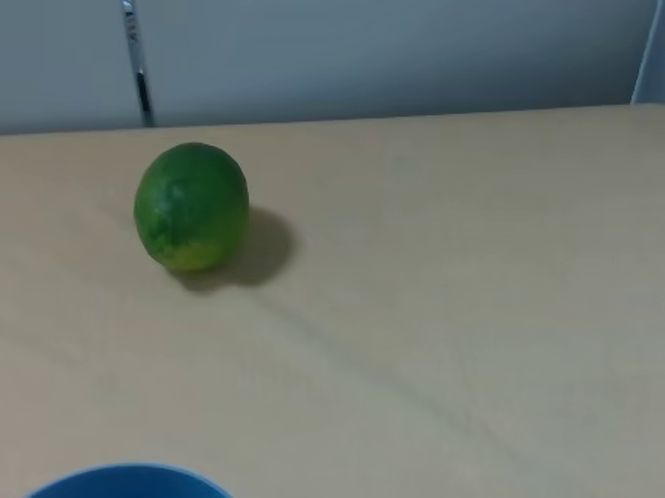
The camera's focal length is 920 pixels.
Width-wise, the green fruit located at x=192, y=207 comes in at 2.6 in.
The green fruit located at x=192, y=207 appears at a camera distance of 20.1 in.
